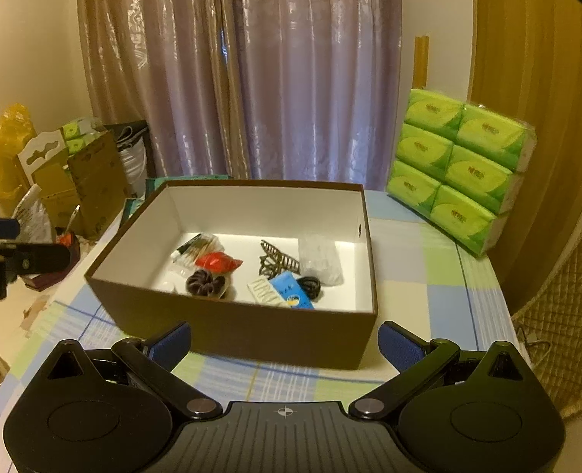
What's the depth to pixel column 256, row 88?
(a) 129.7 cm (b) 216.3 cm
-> (a) 129.7 cm
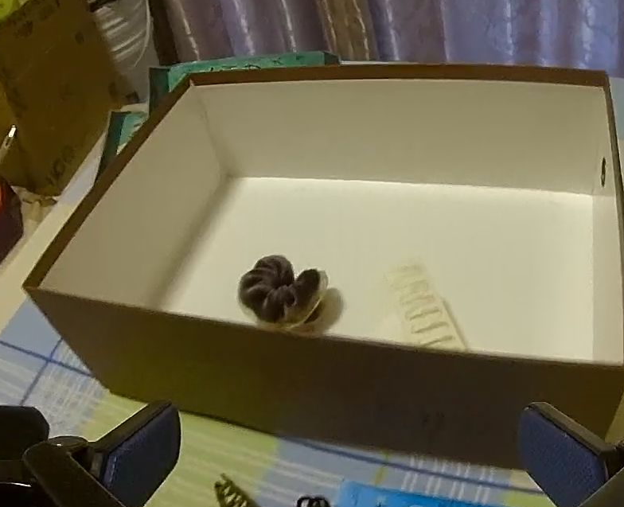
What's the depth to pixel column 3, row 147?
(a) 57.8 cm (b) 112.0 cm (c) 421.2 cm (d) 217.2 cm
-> (b) 112.0 cm
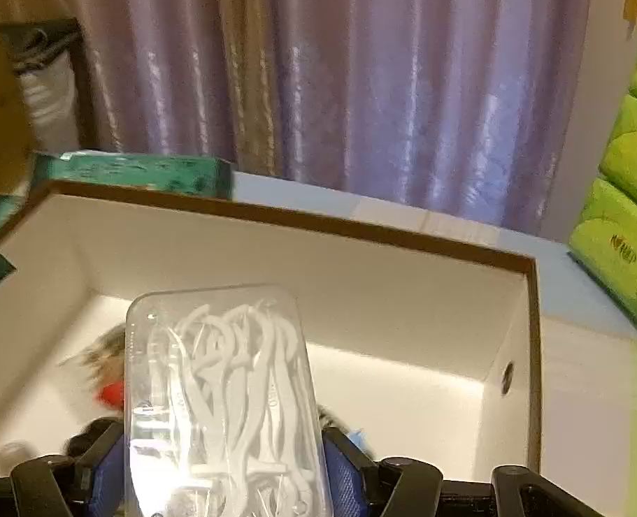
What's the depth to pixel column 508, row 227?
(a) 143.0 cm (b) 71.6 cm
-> (a) 143.0 cm
